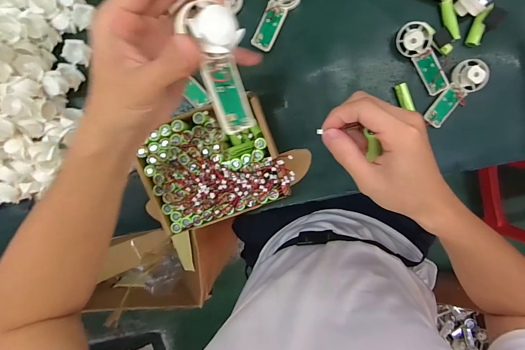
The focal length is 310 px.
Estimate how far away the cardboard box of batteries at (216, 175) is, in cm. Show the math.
Edge pixels: (152, 208), (310, 152)
Real size ≈ 21.7 cm
Apparent size = sqrt((310 - 152)^2 + (208 - 152)^2) = 168 px
Distance from the camera = focal length * real size / apparent size = 310 * 21.7 / 168 = 40.0 cm
